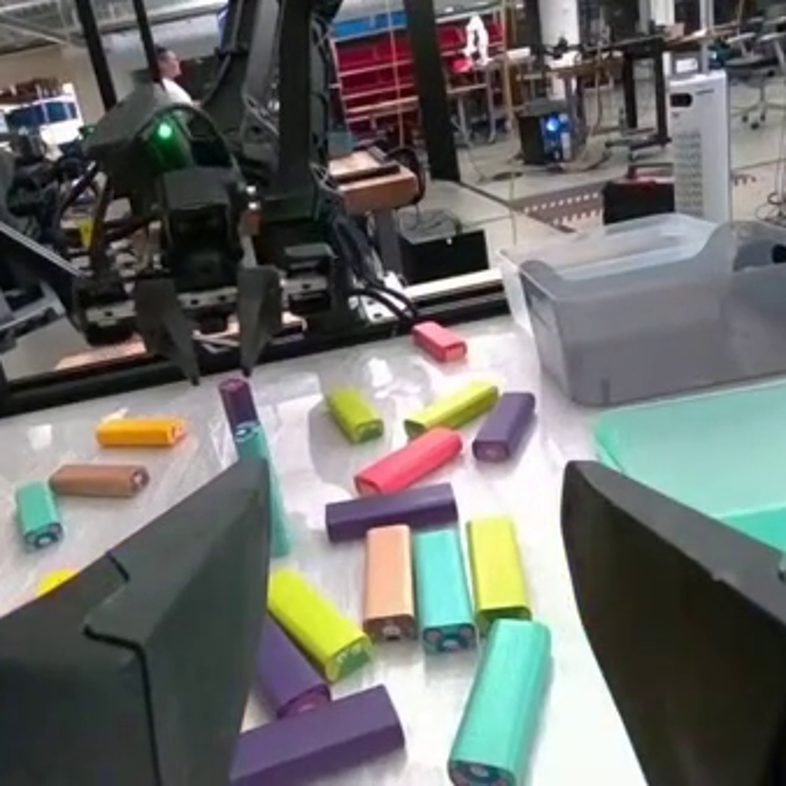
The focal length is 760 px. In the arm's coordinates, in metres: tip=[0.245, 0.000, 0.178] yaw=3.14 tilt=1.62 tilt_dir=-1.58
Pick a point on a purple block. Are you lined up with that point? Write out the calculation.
Purple block: at (236, 405)
Going straight down, the gripper lands: below the picture
Gap right in the picture ≈ -0.090 m
Gap up in the picture ≈ 0.333 m
Picture right, in the arm's axes = (cos(yaw), sin(yaw)) = (cos(3.14), sin(3.14)) = (-1.000, 0.002)
Picture up, in the arm's axes = (-sin(yaw), cos(yaw)) = (-0.002, -1.000)
Move = gap right × picture right + gap up × picture up = -0.090 × (-1.000, 0.002) + 0.333 × (-0.002, -1.000) = (0.089, -0.333) m
Goal = tip + move = (0.245, 0.000) + (0.089, -0.333) = (0.334, -0.333) m
Length of the move = √(0.089² + (-0.333)²) = 0.345 m
Lined up (within 0.02 m)? 0.345 ≥ 0.02, so no
